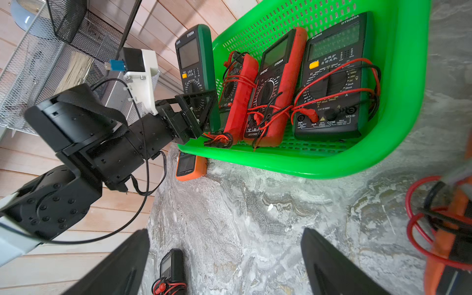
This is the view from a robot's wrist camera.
<question>How much more must the gripper move forward for its fingers to be level with the dark multimeter located at x=195, y=58?</question>
<answer>21 centimetres</answer>
<question>How much more must the gripper move forward for its fingers to be level with the green basket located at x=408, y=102?</question>
<answer>5 centimetres</answer>
<question>How much more must the gripper move forward for its fingers to be level with the red multimeter located at x=276, y=84?</question>
<answer>22 centimetres</answer>
<question>How much more must the gripper move forward for its fingers to be level with the red clamp meter?</question>
<answer>27 centimetres</answer>
<question>From the camera's perspective on the wrist, up or down to point at the red multimeter located at x=276, y=84?</question>
<answer>Up</answer>
<question>State the lateral offset of the red clamp meter with respect to the gripper tips.</question>
<answer>Right by 2 centimetres</answer>
